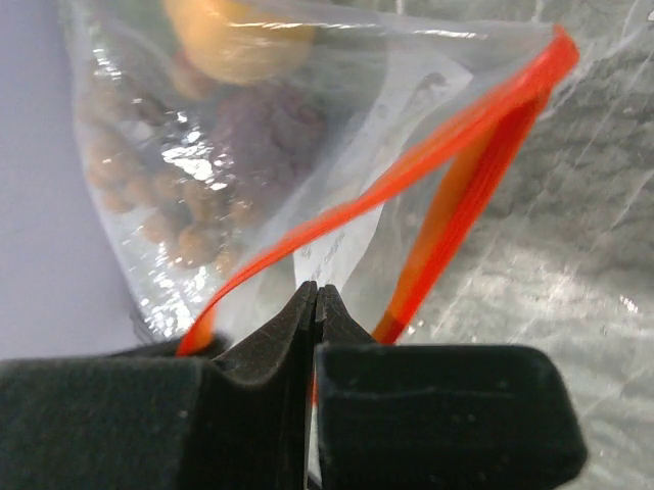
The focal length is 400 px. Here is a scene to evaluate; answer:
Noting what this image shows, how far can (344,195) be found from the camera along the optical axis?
0.203 metres

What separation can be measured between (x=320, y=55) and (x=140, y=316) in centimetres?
57.1

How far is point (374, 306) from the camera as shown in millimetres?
221

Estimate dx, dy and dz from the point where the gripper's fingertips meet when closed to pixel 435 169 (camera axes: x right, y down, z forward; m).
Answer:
(0.045, -0.047, 0.016)

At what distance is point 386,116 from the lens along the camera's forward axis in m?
0.172

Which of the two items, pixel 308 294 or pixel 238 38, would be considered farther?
pixel 238 38

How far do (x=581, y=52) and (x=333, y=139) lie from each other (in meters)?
0.108

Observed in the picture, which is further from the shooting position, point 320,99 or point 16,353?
point 16,353

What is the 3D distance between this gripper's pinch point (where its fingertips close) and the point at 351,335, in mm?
58

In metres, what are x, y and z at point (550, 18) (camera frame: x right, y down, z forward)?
(0.067, -0.069, 0.123)

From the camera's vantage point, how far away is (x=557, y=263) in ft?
0.472

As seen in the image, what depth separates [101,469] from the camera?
0.094 ft

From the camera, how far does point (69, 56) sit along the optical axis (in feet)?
1.564

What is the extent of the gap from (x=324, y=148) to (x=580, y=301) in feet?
0.430

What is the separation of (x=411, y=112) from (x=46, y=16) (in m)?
0.555

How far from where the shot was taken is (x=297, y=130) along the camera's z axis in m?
0.214

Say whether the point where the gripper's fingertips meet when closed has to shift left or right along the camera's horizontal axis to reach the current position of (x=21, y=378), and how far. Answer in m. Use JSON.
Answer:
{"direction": "left", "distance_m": 0.023}

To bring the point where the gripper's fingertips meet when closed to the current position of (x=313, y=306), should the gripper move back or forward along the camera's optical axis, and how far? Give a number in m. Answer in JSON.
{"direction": "back", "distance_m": 0.032}

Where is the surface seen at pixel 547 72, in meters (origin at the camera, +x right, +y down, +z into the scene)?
(0.068, -0.054, 0.127)

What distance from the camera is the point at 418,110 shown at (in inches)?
6.33

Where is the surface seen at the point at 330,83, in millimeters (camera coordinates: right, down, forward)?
(-2, -75, 188)

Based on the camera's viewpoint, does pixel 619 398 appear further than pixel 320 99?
No

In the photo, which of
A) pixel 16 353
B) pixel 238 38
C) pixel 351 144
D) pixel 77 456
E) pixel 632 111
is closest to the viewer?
pixel 77 456

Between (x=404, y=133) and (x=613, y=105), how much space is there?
7.4cm

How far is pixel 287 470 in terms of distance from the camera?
7.0cm

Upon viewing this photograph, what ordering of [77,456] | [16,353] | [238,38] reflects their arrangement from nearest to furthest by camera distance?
[77,456]
[238,38]
[16,353]
